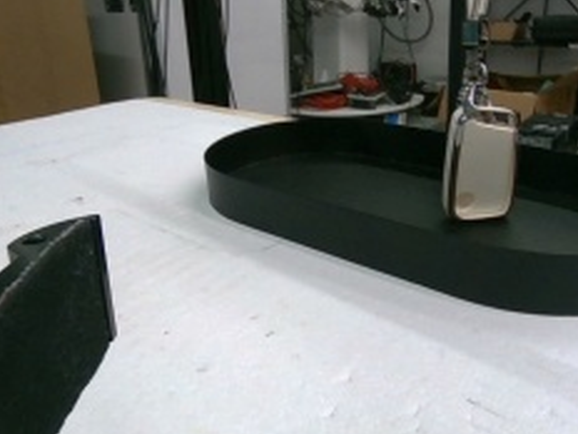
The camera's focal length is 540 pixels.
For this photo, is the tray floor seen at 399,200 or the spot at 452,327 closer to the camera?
The spot at 452,327
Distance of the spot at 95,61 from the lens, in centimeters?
About 245.4 cm
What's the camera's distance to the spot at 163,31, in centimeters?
About 178.8 cm
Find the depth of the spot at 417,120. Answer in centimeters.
About 304.8 cm
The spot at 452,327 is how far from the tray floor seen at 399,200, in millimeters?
About 141 mm
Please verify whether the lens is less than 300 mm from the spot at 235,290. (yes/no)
Yes
